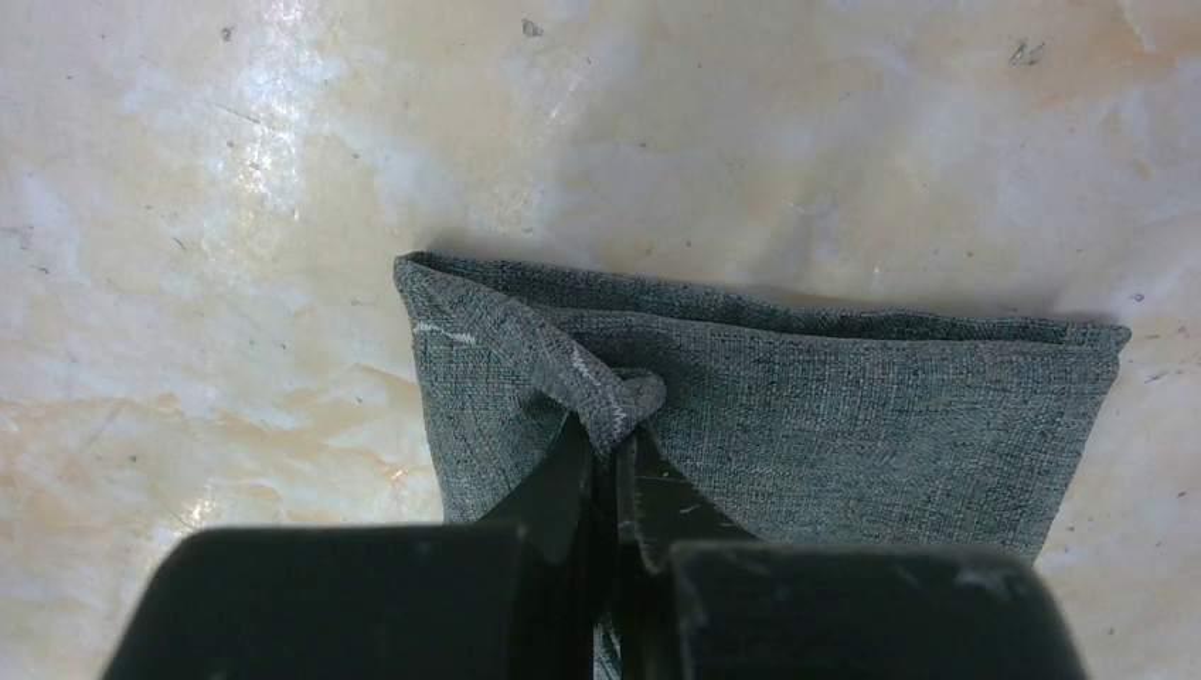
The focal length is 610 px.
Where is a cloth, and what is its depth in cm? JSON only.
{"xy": [861, 425], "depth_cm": 15.5}
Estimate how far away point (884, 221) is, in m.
0.138
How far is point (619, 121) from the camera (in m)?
0.131
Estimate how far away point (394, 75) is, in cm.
12.9
